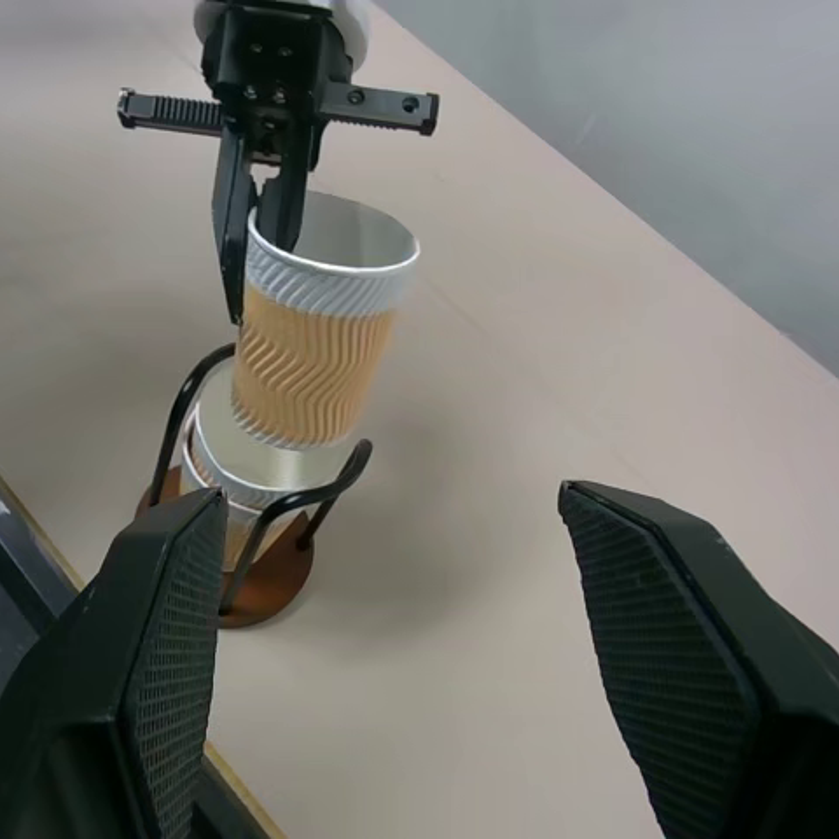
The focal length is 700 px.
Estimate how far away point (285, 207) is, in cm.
26.3
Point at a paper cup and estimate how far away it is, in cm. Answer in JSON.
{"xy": [310, 345], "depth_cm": 25.1}
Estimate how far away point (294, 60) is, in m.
0.250
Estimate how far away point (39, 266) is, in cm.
47.6
